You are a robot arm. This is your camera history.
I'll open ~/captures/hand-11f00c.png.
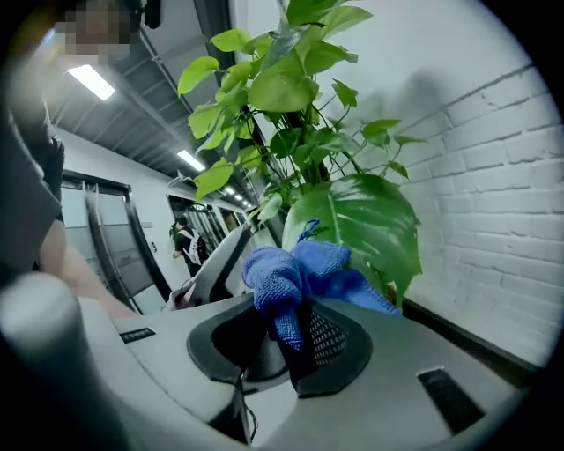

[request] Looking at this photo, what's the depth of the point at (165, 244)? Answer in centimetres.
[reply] Its depth is about 218.8 cm.
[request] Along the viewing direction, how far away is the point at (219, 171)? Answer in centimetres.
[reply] The depth is 47.8 cm.
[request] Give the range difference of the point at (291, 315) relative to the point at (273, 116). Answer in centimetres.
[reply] Just about -23.7 cm.
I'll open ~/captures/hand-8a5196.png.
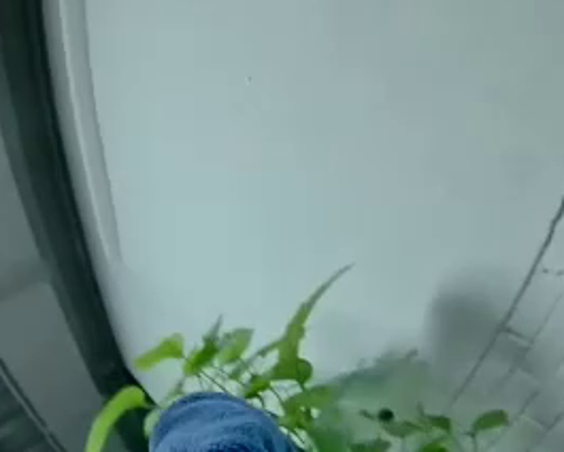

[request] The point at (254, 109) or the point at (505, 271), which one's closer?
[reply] That would be the point at (505, 271).
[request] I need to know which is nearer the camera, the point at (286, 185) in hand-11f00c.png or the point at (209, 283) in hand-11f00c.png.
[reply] Closer: the point at (209, 283) in hand-11f00c.png
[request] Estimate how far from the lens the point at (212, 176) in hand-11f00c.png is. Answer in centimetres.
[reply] That's 46.8 cm.
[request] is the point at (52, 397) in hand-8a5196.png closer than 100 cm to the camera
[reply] no
